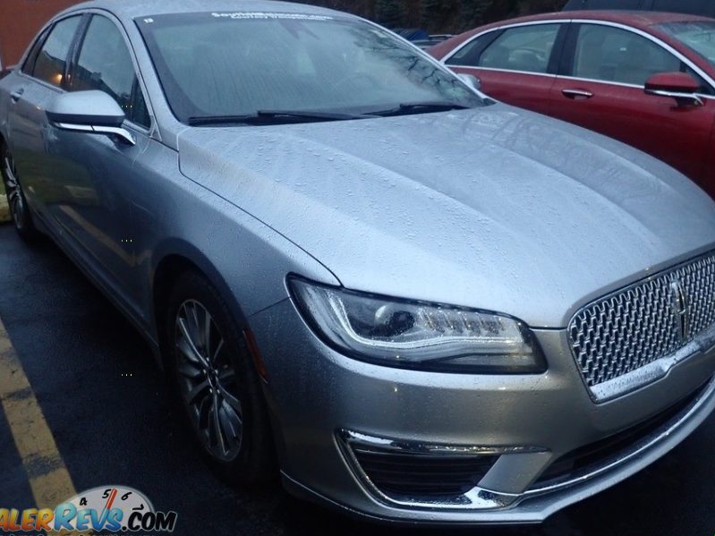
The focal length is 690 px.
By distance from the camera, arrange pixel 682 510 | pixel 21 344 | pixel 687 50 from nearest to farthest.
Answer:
pixel 682 510 < pixel 21 344 < pixel 687 50

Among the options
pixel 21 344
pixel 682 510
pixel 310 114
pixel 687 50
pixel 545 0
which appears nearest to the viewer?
pixel 682 510

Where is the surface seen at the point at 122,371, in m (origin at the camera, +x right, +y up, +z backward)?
(-1.11, -0.49, -3.29)

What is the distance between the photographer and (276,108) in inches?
110

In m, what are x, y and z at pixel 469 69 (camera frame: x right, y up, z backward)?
(0.93, 1.65, -5.64)

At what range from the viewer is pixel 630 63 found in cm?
462

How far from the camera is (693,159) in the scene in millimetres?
4123

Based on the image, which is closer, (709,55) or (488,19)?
(709,55)

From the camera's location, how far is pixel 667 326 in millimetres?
1988

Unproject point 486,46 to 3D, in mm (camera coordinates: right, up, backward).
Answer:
(1065, 1827, -5593)

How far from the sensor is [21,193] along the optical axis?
4.73 m

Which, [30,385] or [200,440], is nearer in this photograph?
[200,440]

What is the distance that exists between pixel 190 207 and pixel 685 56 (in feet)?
11.5

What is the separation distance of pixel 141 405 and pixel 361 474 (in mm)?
1501

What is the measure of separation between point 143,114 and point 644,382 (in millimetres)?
2077

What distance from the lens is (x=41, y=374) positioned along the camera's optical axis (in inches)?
129

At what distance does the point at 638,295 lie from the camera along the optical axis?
1916 mm

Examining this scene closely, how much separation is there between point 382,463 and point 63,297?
2929 millimetres

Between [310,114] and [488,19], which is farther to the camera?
[488,19]

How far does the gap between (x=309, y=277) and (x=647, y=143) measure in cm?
335

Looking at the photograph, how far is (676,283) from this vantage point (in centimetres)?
202

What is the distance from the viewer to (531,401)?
174cm

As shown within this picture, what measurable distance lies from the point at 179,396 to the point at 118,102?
1.30 m
